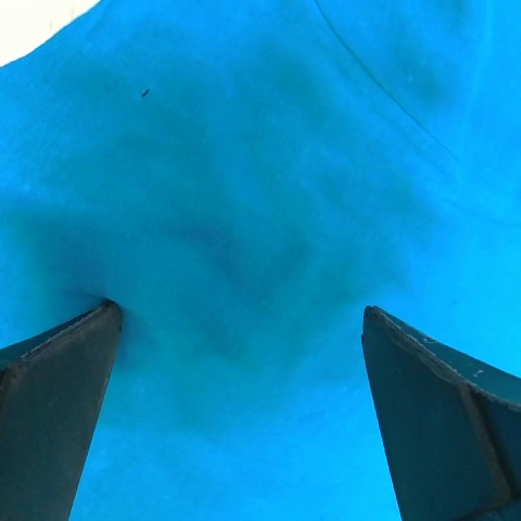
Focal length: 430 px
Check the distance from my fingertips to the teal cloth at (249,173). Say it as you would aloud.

Two inches.

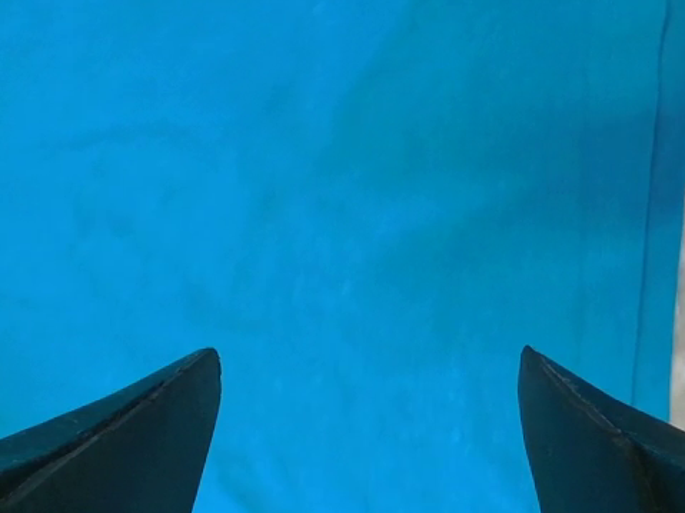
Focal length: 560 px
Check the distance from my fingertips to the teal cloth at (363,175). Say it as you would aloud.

Three inches.

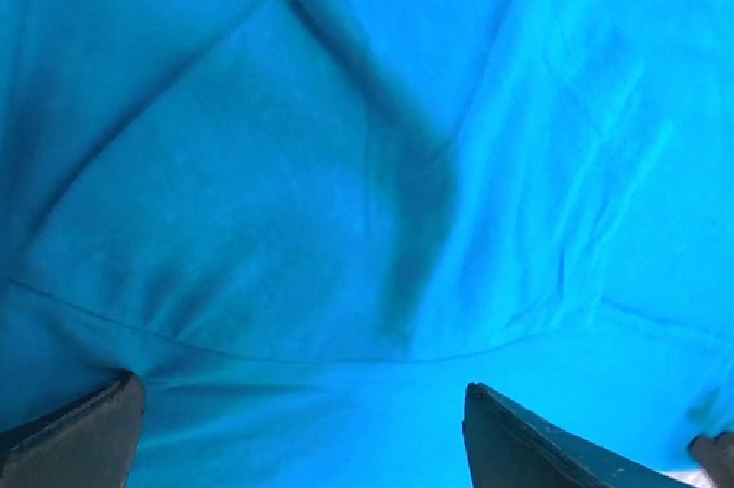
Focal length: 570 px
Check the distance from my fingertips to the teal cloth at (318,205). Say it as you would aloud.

Two inches.

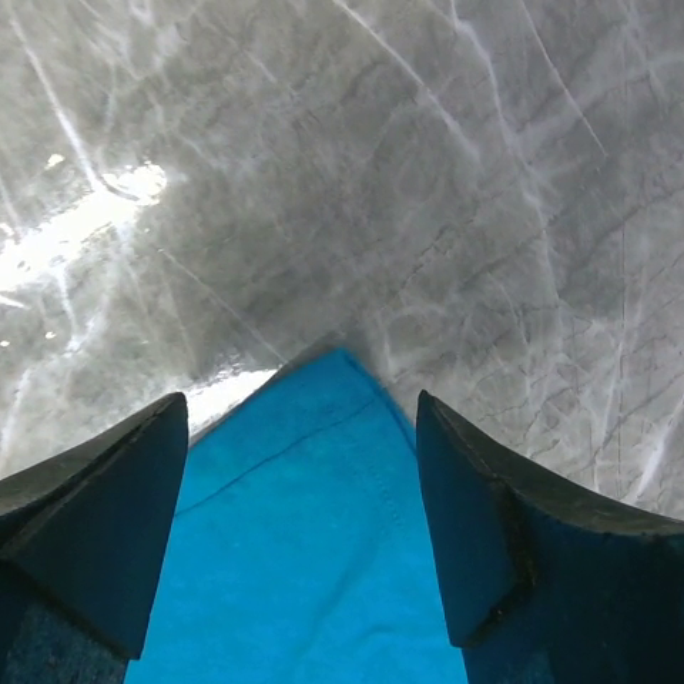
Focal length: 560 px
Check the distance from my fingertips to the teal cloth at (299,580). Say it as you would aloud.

Three inches.

